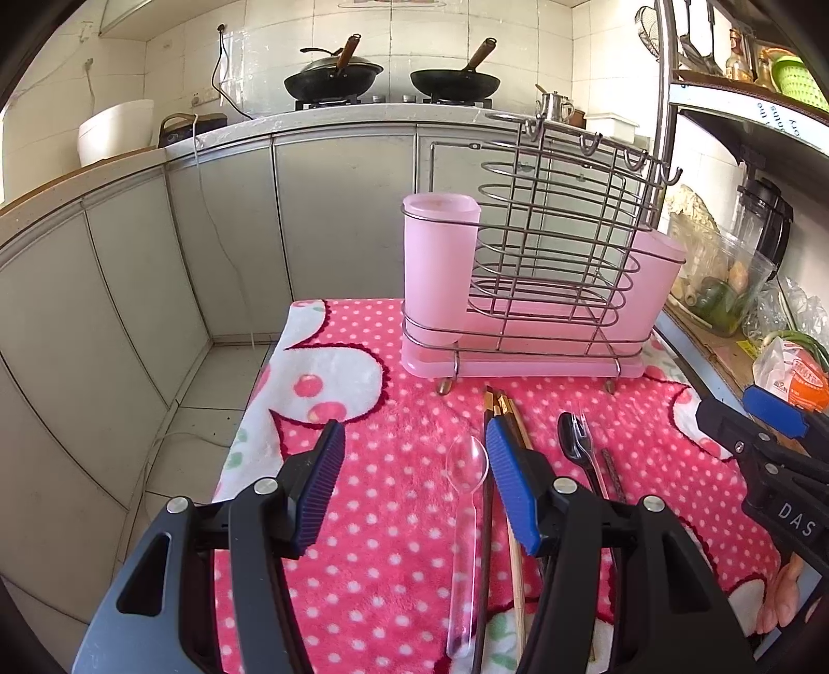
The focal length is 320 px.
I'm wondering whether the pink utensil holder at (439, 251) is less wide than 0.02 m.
no
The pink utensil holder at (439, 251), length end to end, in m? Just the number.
0.132
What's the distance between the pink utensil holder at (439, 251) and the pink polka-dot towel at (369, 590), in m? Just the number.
0.239
